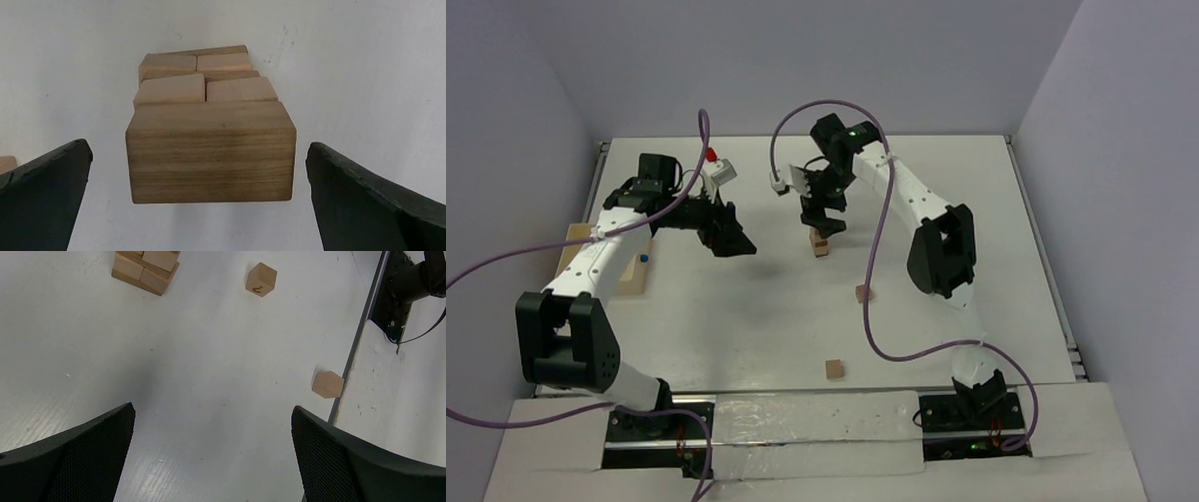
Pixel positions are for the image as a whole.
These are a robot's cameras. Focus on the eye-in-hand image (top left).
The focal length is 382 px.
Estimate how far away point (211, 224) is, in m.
0.287
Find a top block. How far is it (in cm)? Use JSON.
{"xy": [211, 152], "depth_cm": 13.2}
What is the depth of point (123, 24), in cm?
23.5
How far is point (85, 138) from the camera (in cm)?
26.2
